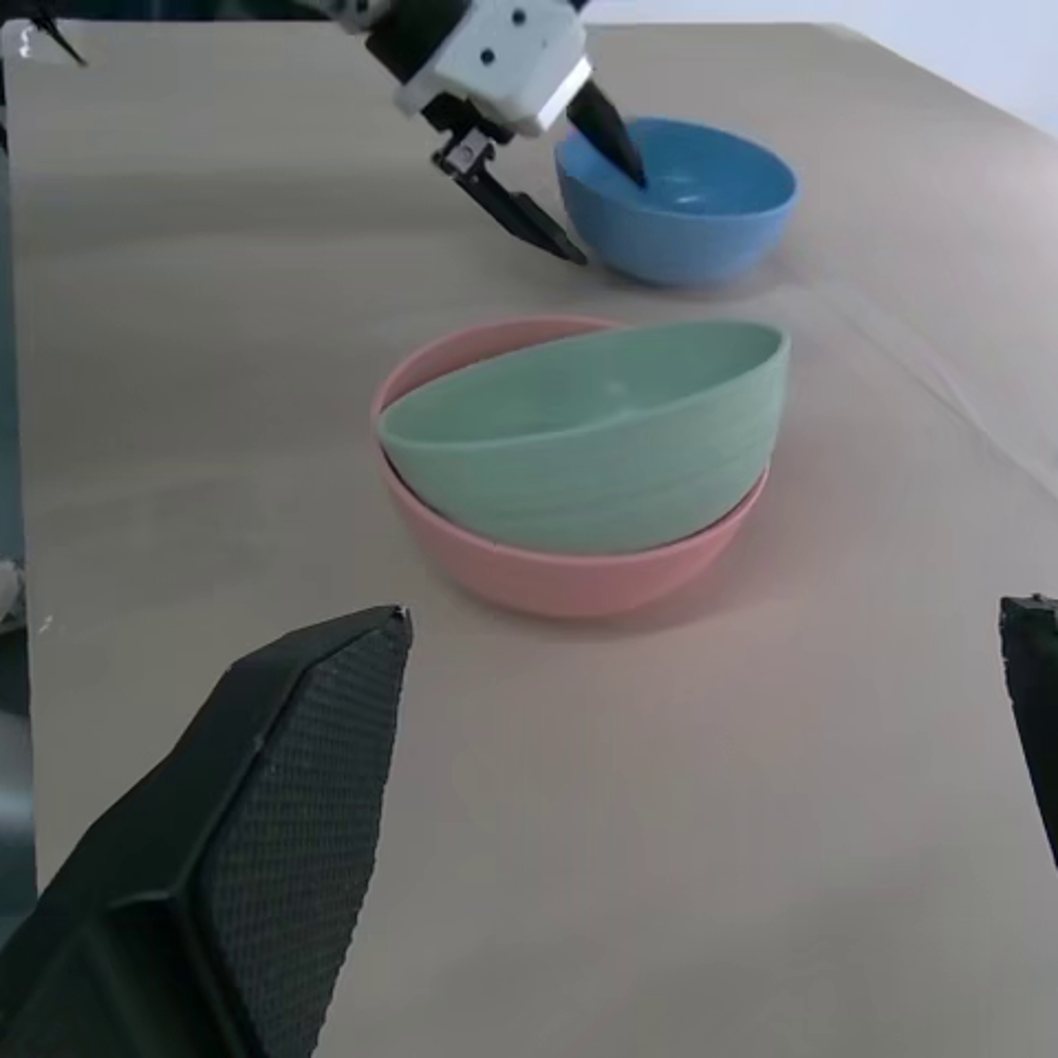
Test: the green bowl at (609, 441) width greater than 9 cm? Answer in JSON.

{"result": true}

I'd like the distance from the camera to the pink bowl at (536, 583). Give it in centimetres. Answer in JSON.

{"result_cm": 27.0}

